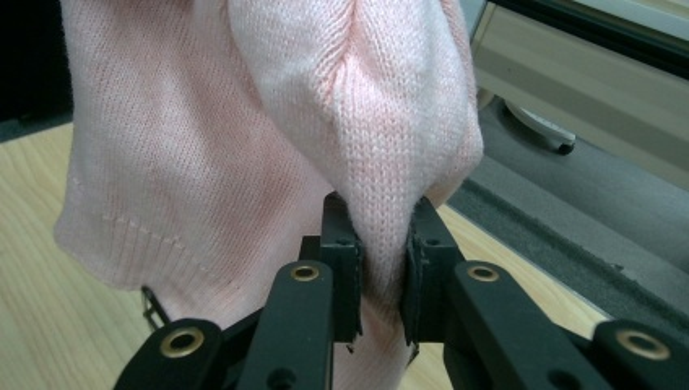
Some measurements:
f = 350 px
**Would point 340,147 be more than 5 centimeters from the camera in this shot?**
Yep

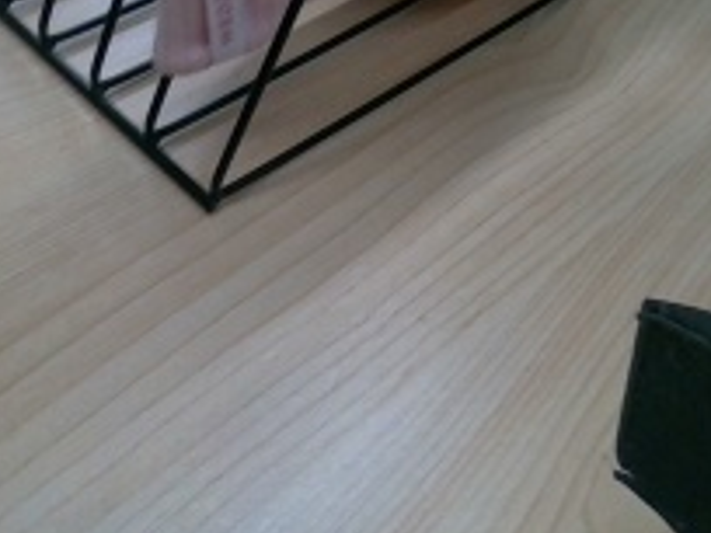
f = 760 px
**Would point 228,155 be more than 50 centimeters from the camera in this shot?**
Nope

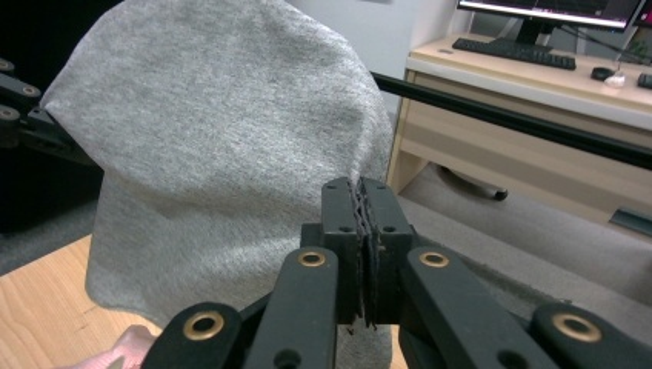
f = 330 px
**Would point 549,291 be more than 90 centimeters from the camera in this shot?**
Yep

